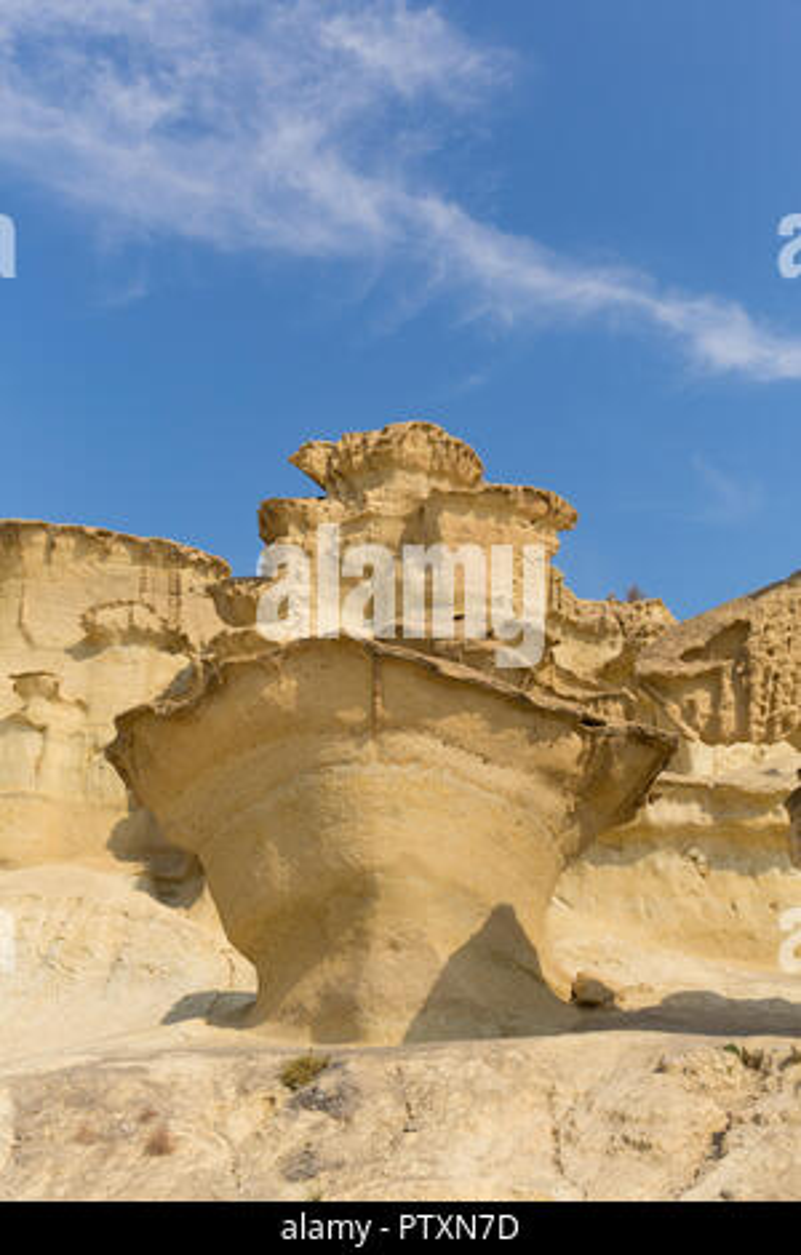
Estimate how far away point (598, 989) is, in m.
8.648
